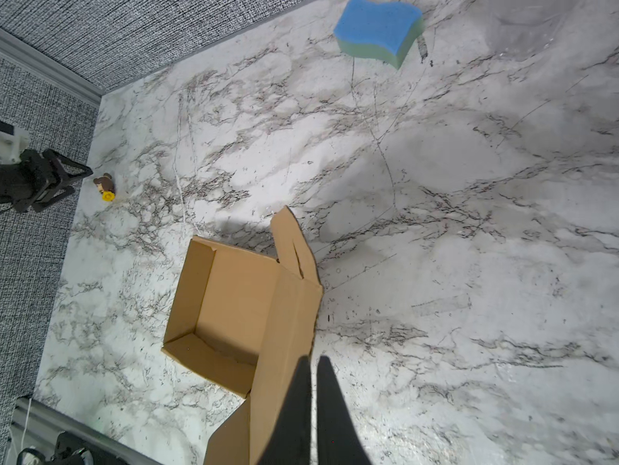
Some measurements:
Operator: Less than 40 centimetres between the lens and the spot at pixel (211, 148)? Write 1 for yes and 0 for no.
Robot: 0
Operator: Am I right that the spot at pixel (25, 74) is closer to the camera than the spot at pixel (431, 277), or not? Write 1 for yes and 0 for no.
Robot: 0
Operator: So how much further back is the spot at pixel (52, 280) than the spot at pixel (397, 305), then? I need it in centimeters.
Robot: about 38.1 centimetres
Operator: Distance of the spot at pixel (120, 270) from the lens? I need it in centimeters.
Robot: about 53.7 centimetres
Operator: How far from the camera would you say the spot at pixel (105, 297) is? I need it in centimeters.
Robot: about 54.3 centimetres
